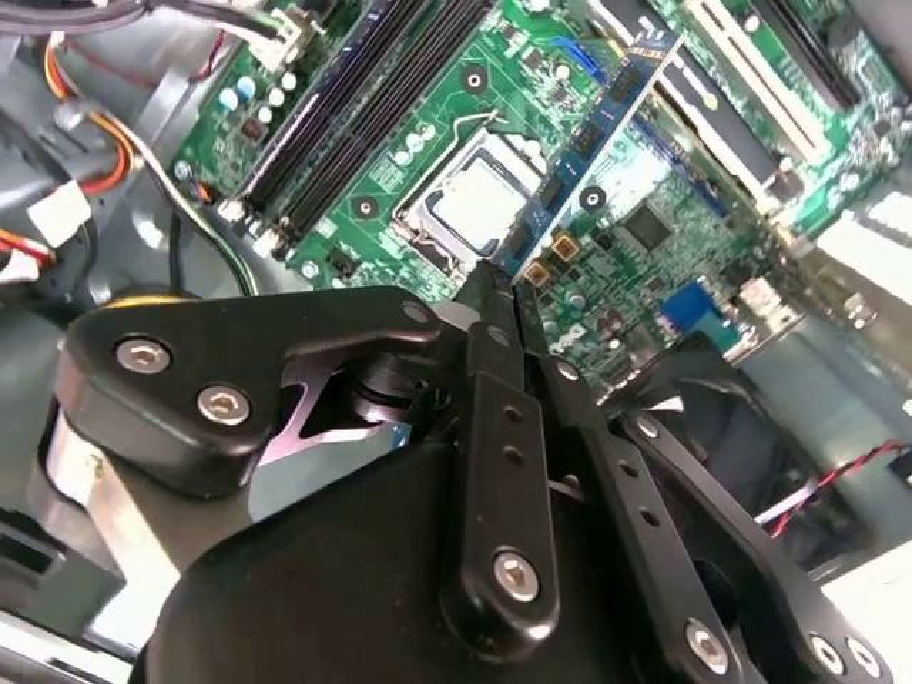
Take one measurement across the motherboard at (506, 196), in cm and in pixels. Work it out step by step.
Actual span: about 30.4 cm
Opposite edges: (200, 196), (859, 196)
Span in the image = 859 - 200 = 659 px
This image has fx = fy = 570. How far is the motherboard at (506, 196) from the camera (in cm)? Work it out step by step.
Distance = focal length * actual span / span in the image = 570 * 30.4 / 659 = 26.3 cm
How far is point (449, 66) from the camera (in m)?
0.236
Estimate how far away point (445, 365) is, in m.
0.118
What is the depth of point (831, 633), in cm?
8.4
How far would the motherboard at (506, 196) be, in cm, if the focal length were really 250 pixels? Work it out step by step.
Distance = focal length * actual span / span in the image = 250 * 30.4 / 659 = 11.5 cm
